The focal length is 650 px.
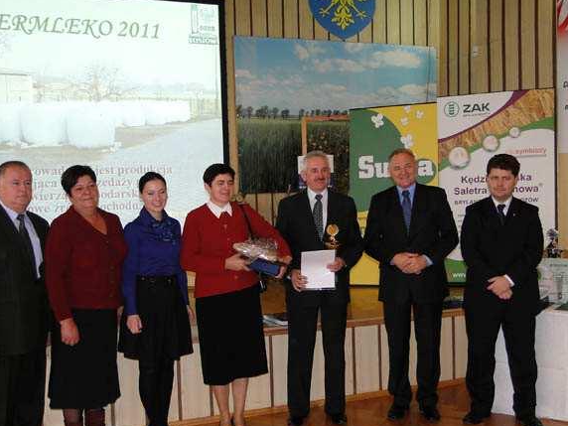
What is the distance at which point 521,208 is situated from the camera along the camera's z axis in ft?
12.2

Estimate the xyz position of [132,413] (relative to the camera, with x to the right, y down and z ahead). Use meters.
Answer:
(-0.91, 1.20, 3.83)

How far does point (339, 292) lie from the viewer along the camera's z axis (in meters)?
3.72

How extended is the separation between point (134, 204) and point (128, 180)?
288 millimetres

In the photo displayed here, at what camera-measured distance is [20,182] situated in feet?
9.66

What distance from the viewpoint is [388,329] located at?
388cm

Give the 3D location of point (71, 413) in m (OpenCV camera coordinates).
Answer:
(-1.05, 1.00, 3.18)

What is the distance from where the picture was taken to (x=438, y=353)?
12.7 feet

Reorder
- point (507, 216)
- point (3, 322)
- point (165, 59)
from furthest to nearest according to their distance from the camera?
point (165, 59)
point (507, 216)
point (3, 322)

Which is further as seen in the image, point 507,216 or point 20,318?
point 507,216

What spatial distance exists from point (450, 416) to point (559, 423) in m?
0.61

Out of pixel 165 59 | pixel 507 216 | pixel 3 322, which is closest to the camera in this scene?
pixel 3 322

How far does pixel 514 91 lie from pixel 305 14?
3209 mm

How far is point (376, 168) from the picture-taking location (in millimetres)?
7363

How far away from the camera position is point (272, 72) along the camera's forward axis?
26.6 feet

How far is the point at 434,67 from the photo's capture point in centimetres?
888

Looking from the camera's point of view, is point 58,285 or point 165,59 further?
point 165,59

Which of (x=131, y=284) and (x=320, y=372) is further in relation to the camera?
(x=320, y=372)

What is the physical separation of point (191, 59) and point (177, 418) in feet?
15.8

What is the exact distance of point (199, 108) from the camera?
773cm

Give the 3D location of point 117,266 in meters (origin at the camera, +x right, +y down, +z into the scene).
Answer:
(-0.83, 0.27, 3.21)

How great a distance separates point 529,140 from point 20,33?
5.22m

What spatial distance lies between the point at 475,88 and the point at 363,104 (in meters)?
1.44
